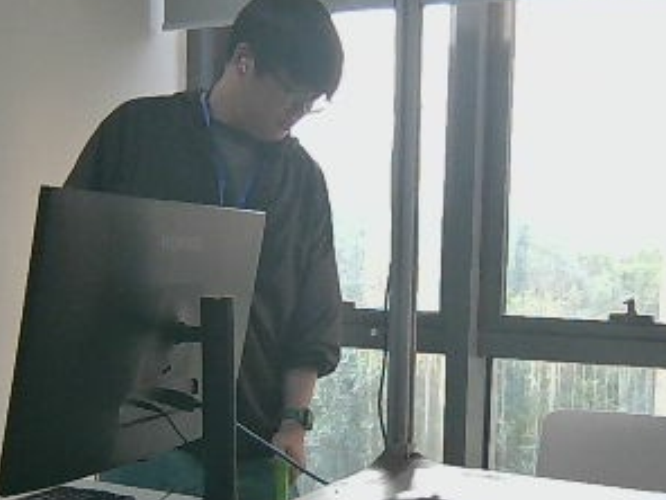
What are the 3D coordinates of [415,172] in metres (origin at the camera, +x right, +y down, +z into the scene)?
(0.112, -0.104, 1.436)

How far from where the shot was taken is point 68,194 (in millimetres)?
1066

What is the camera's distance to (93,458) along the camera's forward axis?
3.843ft

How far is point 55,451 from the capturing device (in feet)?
3.63

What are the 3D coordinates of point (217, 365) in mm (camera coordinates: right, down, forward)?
(-139, 140, 1256)

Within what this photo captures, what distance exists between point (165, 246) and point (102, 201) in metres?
0.15

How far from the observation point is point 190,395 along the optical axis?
136.6cm

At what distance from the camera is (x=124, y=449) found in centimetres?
123.3

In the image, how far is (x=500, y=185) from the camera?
287.6 cm

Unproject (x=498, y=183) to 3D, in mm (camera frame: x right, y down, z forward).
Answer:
(452, -180, 2878)

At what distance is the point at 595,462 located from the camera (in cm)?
229.2

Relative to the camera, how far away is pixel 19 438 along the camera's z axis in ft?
3.43

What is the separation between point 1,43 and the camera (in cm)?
251.6
